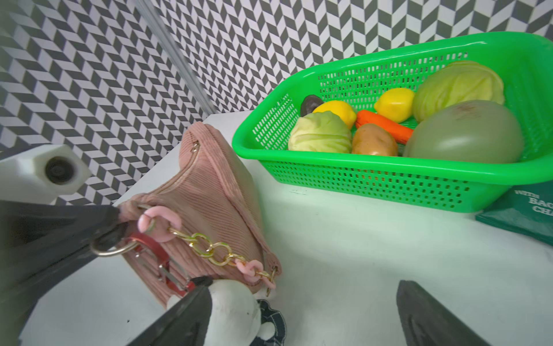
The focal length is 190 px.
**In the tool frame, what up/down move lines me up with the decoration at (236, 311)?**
1.7 inches down.

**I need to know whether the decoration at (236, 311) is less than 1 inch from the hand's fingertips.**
No.

